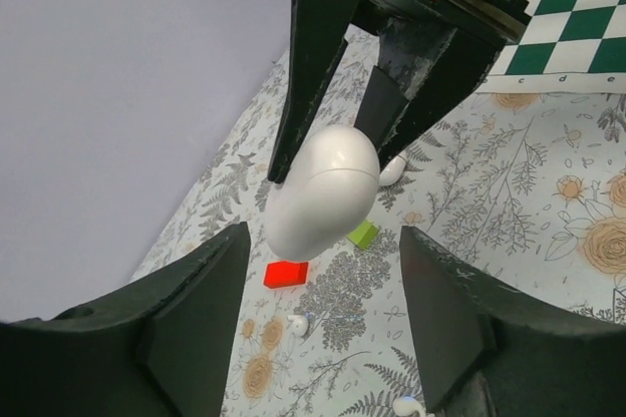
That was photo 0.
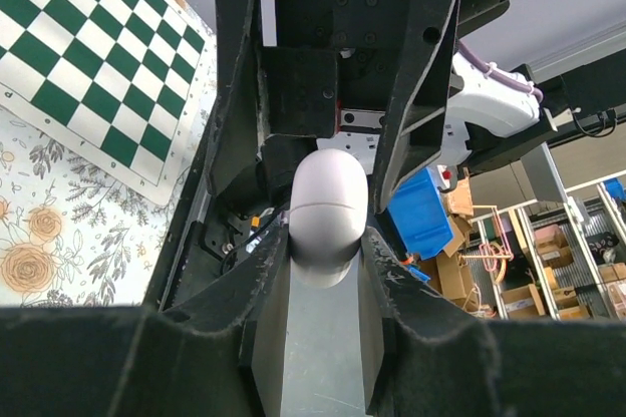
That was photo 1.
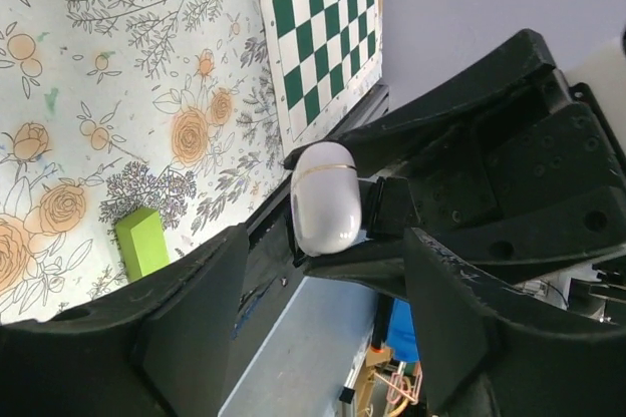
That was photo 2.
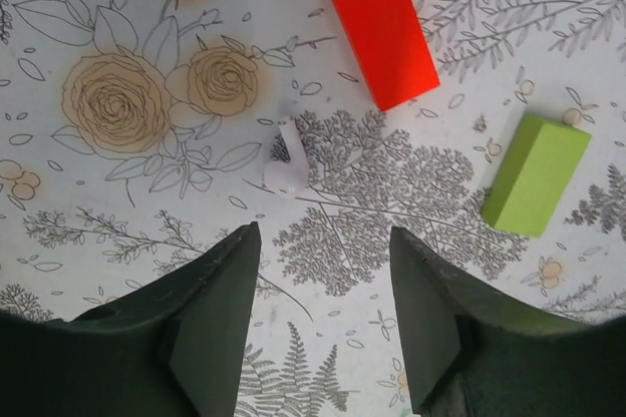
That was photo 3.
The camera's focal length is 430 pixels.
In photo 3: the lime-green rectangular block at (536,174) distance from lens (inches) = 7.1
